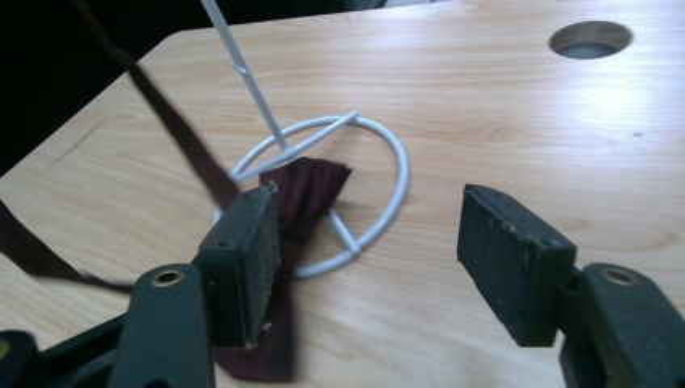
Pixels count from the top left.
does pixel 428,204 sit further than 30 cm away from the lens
No.
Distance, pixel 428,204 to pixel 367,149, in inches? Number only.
2.5
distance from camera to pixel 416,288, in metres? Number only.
0.173
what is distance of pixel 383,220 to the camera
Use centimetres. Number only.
19.9
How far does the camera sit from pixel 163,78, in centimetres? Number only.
43.9
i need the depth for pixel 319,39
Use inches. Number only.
14.7
